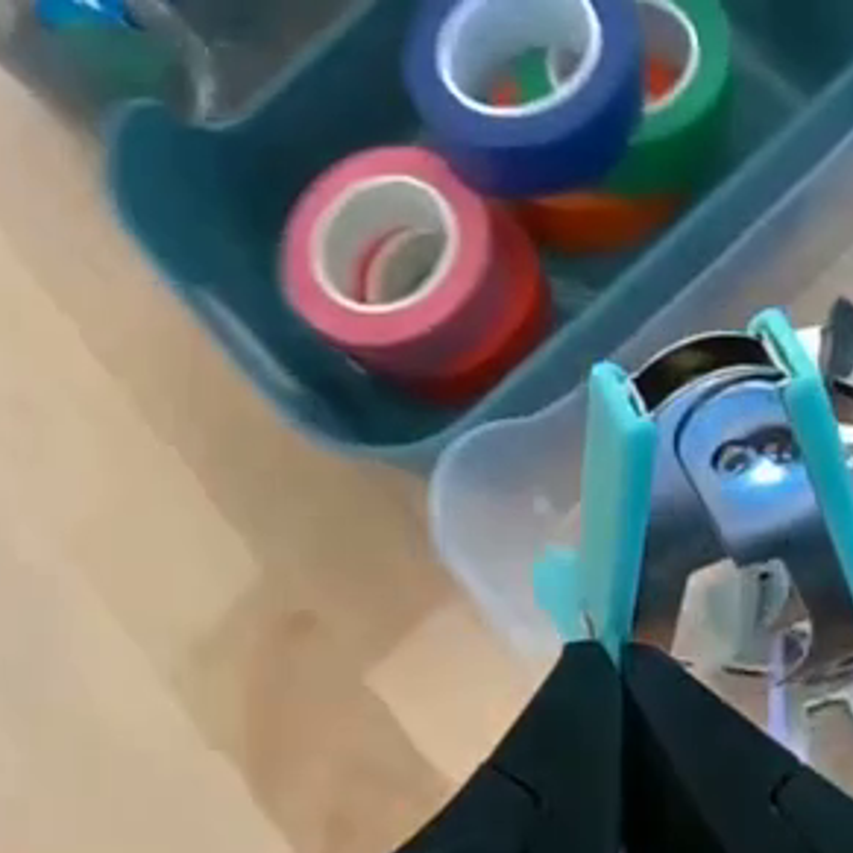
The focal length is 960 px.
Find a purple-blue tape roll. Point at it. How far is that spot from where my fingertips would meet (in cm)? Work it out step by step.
Where the fingertips would meet: pixel (620, 687), depth ≈ 10.9 cm
Purple-blue tape roll: pixel (537, 148), depth ≈ 24.1 cm
Ahead = object depth - fingertip depth = 24.1 - 10.9 = 13.2 cm
Right of the fingertips ≈ -0.8 cm
Down from the fingertips ≈ -11.4 cm
Distance = √(ahead² + right² + down²) = √(13.2² + (-0.8)² + (-11.4)²) = 17.5 cm
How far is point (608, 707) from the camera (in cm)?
8.7
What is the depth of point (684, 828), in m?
0.073
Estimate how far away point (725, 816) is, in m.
0.067
